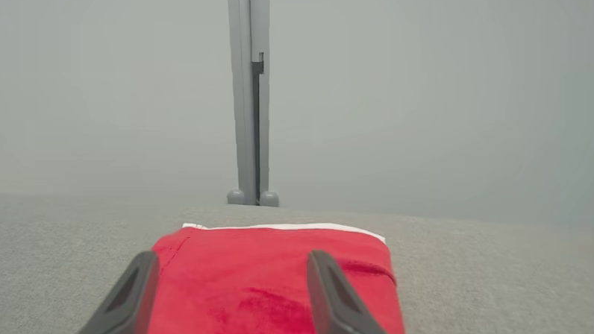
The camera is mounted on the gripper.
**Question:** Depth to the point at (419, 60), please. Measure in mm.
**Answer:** Around 667 millimetres.

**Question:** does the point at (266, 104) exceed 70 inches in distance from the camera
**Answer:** No

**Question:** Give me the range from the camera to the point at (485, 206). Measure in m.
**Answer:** About 0.741 metres from the camera.

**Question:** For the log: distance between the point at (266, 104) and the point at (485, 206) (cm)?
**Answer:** I get 44.3 centimetres.

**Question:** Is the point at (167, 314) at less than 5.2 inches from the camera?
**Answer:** No

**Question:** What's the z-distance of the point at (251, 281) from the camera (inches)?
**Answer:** About 8.0 inches.

